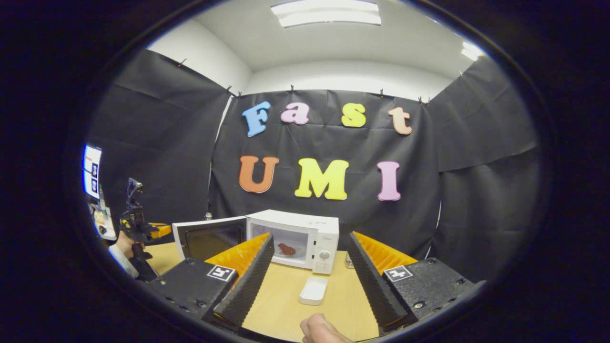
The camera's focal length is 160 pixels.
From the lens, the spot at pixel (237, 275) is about 7 centimetres away.
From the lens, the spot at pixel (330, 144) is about 111 centimetres away.
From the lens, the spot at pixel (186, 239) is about 32 centimetres away.
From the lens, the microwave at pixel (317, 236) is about 55 centimetres away.
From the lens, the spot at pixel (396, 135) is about 101 centimetres away.
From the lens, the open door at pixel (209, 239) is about 42 centimetres away.
